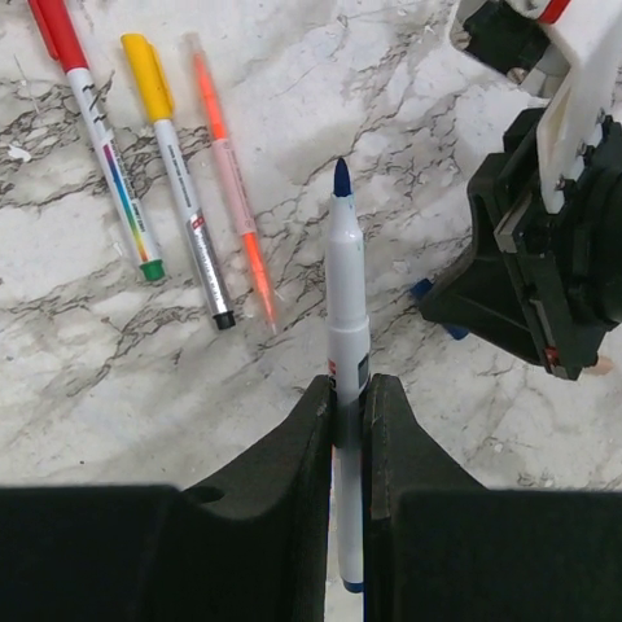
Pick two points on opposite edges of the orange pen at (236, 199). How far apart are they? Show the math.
Actual size ≈ 15.7 cm
Edge pixels: (189, 34), (275, 332)
Size in pixels = √((275 - 189)² + (332 - 34)²) = 310 px
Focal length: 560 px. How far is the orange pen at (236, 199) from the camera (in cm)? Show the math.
Distance from the camera = focal length · actual size / size in pixels = 560 · 15.7 / 310 = 28.4 cm
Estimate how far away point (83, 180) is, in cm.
25.6
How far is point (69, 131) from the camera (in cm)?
25.5
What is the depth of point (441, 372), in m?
0.327
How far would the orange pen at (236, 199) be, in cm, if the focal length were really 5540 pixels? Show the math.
Distance from the camera = focal length · actual size / size in pixels = 5540 · 15.7 / 310 = 280.6 cm
